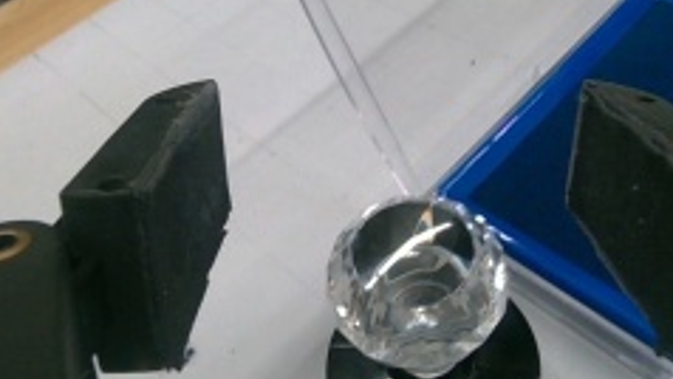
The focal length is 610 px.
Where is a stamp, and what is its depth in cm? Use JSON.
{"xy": [428, 323], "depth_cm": 11.0}
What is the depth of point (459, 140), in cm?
21.8
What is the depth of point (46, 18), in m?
0.34
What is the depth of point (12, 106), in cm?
27.7
